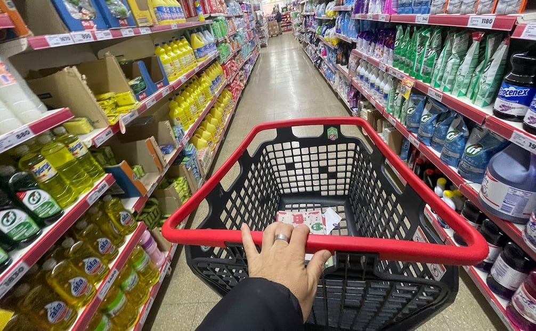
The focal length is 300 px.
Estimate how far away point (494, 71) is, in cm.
88.1
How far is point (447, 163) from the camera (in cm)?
109.1
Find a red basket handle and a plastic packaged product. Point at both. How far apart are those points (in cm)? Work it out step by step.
Red basket handle: at (328, 241), depth ≈ 50.8 cm
Plastic packaged product: at (492, 76), depth ≈ 89.4 cm
Offset across the image ≈ 69.0 cm
Depth offset = 89.4 − 50.8 = 38.6 cm
Straight-line distance = √(offset across the image² + depth offset²) = √(69.0² + 38.6²) = 79.1 cm
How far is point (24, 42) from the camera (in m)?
0.779
